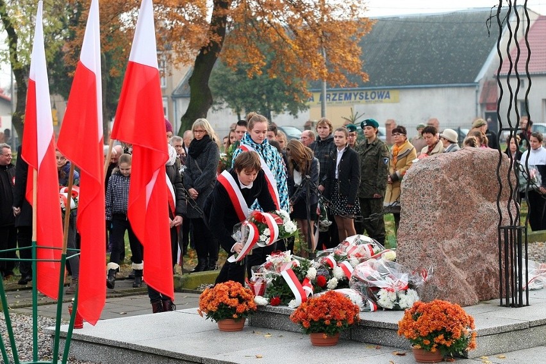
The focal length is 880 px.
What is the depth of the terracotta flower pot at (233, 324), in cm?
724.2
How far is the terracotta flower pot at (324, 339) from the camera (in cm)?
653.9
